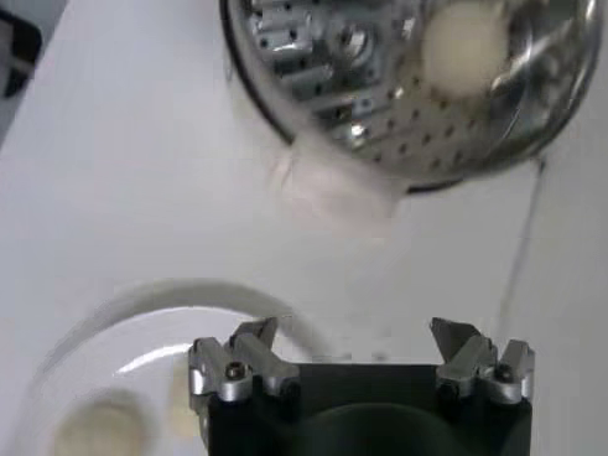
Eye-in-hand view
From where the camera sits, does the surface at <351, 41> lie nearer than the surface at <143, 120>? yes
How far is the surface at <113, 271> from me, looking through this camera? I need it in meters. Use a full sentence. The depth of the surface at <113, 271> is 0.432 m.
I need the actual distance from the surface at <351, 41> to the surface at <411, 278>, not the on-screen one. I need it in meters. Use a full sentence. The estimated distance from the surface at <411, 278> to the surface at <351, 41> is 0.292 m.
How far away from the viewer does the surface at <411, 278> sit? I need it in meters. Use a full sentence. From where the picture was taken, the surface at <411, 278> is about 0.506 m away.
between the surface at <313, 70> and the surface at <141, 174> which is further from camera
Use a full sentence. Comparing the surface at <313, 70> with the surface at <141, 174>, the object at greater depth is the surface at <141, 174>.
